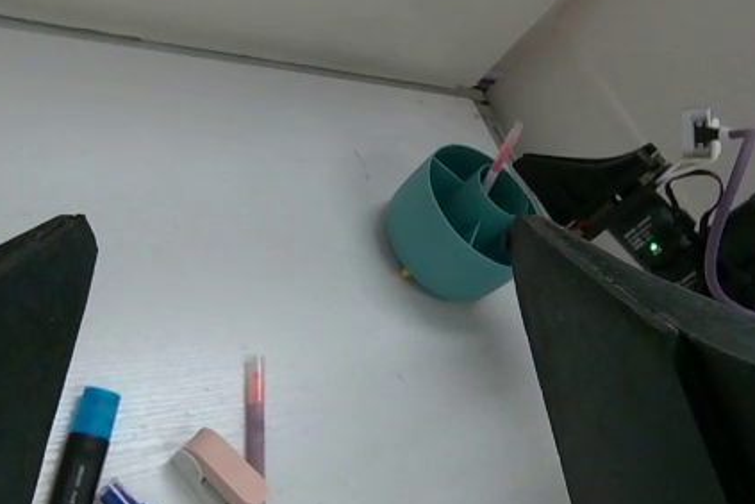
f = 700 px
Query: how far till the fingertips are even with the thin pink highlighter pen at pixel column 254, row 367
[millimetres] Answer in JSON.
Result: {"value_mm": 139}
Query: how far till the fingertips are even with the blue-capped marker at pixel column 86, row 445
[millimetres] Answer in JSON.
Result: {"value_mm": 54}
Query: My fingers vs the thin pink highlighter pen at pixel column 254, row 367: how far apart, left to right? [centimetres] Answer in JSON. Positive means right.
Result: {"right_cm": -5.3}
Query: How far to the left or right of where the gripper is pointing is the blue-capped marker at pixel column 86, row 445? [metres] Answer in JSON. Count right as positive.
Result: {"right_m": -0.150}
